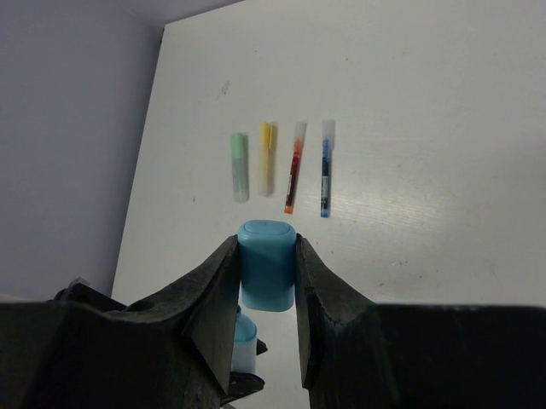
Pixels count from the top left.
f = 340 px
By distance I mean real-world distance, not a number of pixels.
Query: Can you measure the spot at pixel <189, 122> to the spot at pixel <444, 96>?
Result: 46.9 cm
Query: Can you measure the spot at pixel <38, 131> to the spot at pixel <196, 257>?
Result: 40.3 cm
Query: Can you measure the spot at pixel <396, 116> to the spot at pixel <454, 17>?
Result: 13.4 cm
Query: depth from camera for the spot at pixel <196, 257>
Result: 61.5 cm
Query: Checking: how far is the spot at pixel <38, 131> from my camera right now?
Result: 65.3 cm
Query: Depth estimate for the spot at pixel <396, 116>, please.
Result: 43.3 cm
